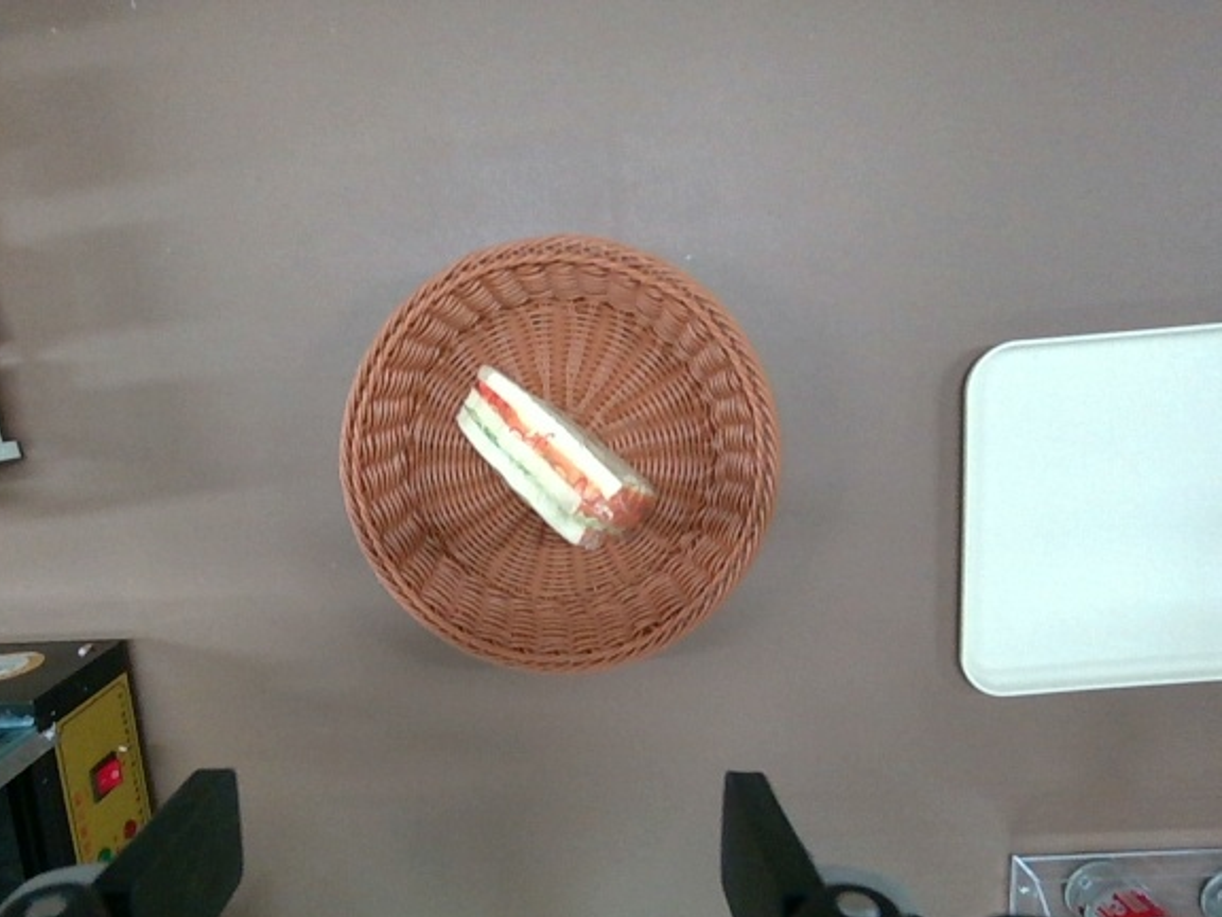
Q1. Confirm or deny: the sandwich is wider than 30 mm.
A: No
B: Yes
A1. B

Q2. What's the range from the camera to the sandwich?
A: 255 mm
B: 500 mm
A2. B

